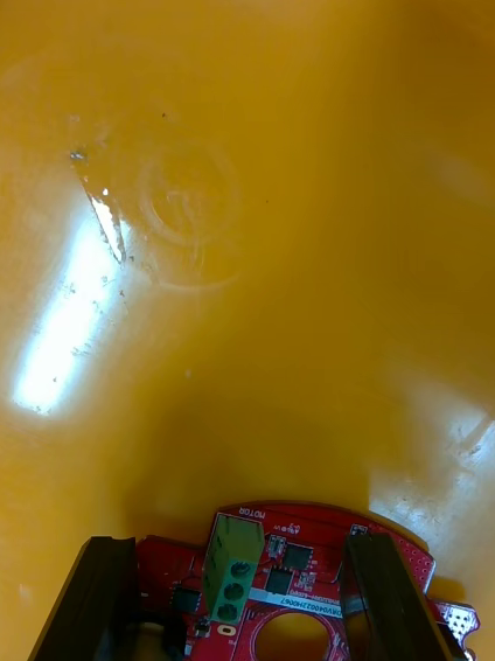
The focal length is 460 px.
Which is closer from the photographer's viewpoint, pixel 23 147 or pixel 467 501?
pixel 23 147

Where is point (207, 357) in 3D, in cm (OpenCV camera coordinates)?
(-0.8, 0.6, 9.5)

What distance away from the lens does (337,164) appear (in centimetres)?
8.3

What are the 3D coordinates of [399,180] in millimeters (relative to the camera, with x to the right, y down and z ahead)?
(28, -27, 84)

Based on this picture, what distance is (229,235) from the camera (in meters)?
0.087

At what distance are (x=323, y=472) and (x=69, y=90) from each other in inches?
3.59

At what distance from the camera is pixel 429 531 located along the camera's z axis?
107 mm

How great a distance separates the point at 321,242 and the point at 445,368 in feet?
0.122

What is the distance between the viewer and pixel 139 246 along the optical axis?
0.088 meters

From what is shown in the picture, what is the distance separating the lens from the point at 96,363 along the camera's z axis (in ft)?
0.312

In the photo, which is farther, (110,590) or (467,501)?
(467,501)

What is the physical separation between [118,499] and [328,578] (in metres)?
0.052

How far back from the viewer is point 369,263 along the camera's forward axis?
0.088m

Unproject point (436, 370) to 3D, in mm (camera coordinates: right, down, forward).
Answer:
(39, 8, 95)

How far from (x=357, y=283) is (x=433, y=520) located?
0.197ft

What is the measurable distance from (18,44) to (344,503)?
11.1cm

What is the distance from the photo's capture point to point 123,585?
0.291 ft

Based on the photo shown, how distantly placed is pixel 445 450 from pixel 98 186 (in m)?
0.090

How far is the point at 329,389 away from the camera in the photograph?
96 mm

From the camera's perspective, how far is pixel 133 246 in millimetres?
88
